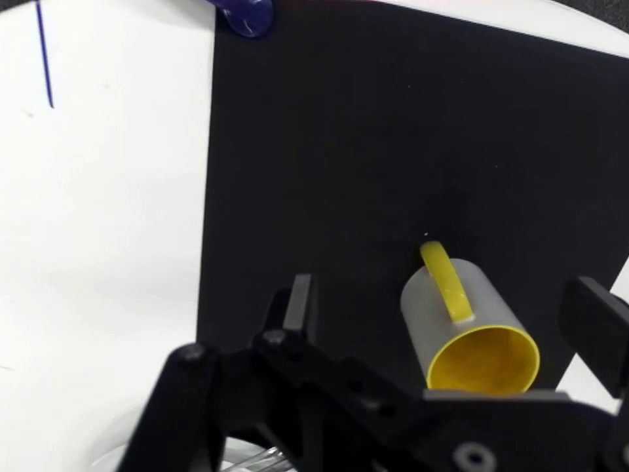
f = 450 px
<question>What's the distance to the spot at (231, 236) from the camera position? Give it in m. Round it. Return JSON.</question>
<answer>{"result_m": 0.37}</answer>
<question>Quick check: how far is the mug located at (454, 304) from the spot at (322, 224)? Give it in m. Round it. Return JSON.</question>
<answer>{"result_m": 0.12}</answer>
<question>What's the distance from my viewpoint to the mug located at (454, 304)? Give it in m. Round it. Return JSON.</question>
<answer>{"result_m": 0.30}</answer>
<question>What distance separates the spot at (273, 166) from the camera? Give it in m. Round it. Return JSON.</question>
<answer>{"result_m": 0.34}</answer>
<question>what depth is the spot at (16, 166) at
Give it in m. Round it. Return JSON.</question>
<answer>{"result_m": 0.34}</answer>
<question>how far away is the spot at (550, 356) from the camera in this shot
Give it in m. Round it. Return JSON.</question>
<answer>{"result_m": 0.44}</answer>
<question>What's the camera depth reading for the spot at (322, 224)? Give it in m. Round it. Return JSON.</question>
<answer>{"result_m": 0.36}</answer>
